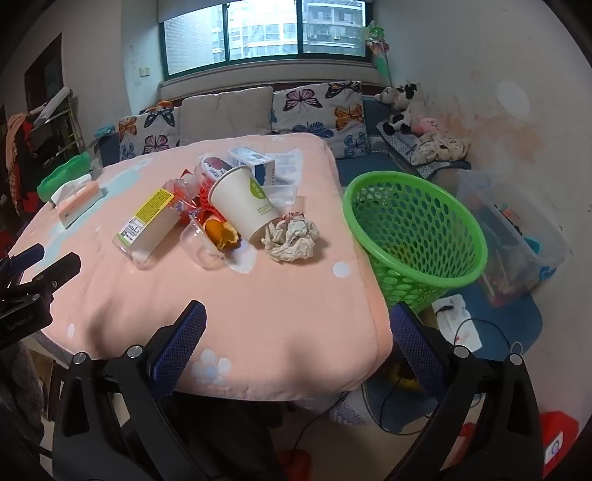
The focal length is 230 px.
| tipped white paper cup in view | yes |
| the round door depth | round door not visible |
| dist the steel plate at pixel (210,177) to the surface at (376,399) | no steel plate in this image |
